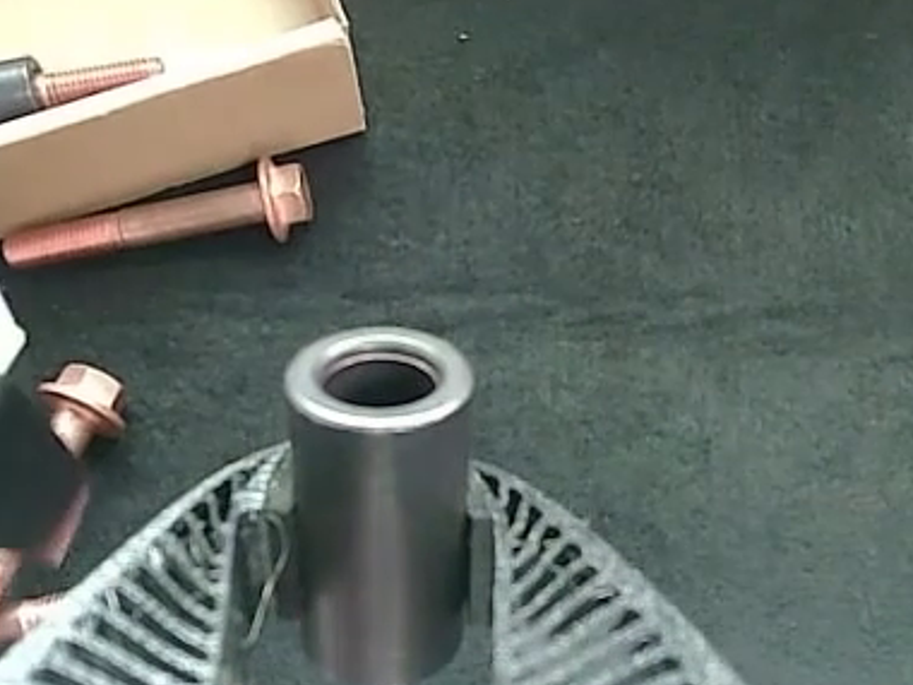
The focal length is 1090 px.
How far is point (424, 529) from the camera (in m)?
0.12
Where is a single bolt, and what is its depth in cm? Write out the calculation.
Position in the image: (164, 215)
Opposite edges: (46, 224), (309, 195)
Size in the image = √((309 - 46)² + (224 - 195)²) = 265 px
Physical size ≈ 6.7 cm
Depth = focal length · physical size / size in the image = 1090 · 6.7 / 265 = 27.6 cm
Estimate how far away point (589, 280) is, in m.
0.27
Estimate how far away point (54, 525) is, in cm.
20.2
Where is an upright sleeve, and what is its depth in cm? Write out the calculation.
Position in the image: (373, 570)
Opposite edges: (294, 510), (467, 510)
Size in the image = 467 - 294 = 173 px
Physical size ≈ 1.9 cm
Depth = focal length · physical size / size in the image = 1090 · 1.9 / 173 = 12.0 cm
